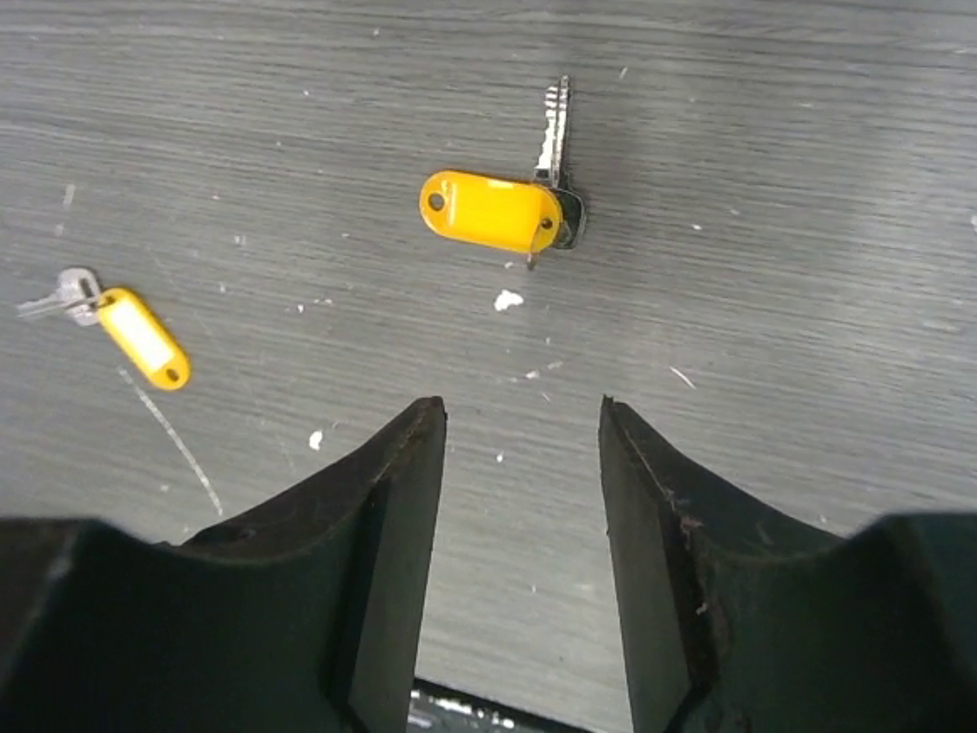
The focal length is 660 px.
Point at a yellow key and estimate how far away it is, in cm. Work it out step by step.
Position in the image: (140, 336)
Edges: (105, 294), (182, 385)
Size in pixels = √((182 − 105)² + (385 − 294)²) = 119 px
True size ≈ 4.9 cm
Distance = focal length × true size ÷ size in pixels = 660 × 4.9 ÷ 119 = 27.2 cm
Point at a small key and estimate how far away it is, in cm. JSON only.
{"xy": [76, 295], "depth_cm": 27.7}
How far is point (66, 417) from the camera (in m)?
0.31
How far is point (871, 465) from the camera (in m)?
0.22
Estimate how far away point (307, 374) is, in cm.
26.2
